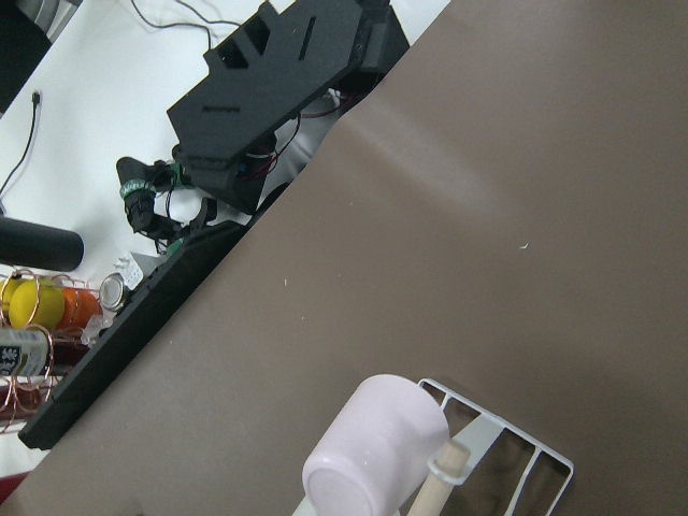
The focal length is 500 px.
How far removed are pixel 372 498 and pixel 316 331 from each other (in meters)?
0.22

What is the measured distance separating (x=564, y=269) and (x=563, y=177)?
76mm

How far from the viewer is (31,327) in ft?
2.15

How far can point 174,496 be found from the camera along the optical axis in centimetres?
53.3

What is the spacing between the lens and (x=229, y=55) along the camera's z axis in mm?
561

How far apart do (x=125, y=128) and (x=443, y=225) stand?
60.4 centimetres

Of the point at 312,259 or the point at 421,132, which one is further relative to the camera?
the point at 312,259

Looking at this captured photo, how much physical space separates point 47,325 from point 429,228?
21.30 inches

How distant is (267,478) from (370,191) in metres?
0.30

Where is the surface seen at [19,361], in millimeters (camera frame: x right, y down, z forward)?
(-403, 125, 618)

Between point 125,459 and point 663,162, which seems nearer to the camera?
point 663,162

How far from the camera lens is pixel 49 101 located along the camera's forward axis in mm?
919

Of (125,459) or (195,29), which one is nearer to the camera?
(125,459)

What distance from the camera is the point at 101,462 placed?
0.58 metres

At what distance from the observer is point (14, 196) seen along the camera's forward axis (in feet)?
3.02

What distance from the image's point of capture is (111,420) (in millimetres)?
588

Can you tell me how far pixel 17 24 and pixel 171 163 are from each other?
63.8 cm

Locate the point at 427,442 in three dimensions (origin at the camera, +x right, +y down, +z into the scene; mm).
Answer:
(54, 119, 328)

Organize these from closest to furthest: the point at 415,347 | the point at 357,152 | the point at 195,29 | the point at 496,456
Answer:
the point at 496,456, the point at 415,347, the point at 357,152, the point at 195,29

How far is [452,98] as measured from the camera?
0.46m

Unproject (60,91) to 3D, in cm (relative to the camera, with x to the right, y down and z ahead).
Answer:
(-51.8, -30.9, 90.9)

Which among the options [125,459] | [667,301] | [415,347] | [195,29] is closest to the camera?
[667,301]

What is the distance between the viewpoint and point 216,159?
53.2 centimetres
